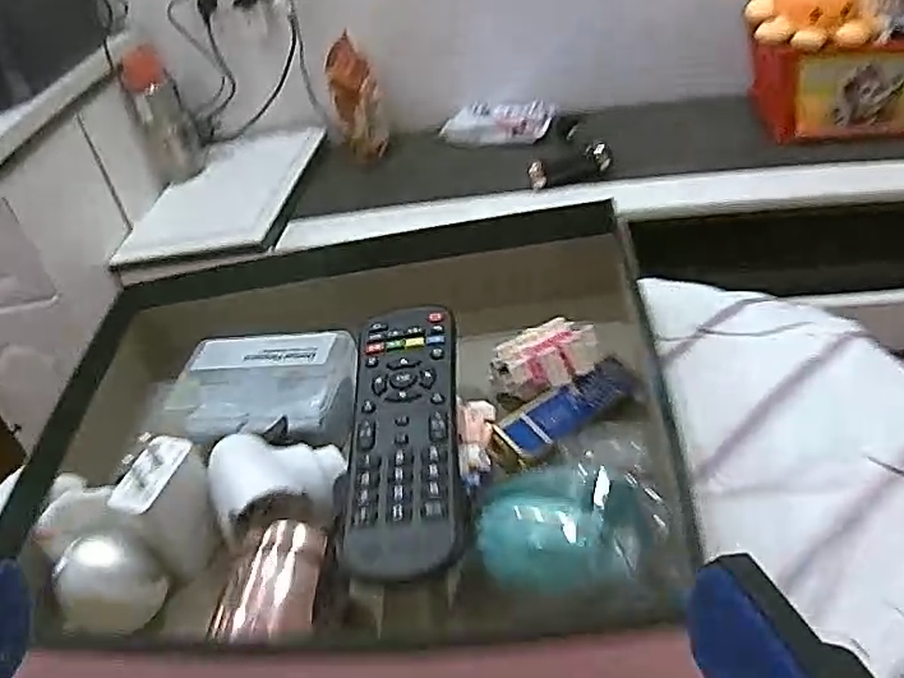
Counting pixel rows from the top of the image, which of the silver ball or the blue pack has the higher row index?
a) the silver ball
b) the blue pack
a) the silver ball
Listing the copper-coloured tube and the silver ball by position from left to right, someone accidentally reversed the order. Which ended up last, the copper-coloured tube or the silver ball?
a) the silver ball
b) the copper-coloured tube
a) the silver ball
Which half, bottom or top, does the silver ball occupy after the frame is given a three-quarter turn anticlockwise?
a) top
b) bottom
a) top
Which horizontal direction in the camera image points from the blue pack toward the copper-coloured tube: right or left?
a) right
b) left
b) left
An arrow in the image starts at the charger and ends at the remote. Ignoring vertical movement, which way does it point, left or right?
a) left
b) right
b) right
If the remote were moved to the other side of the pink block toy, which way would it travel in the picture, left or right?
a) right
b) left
a) right
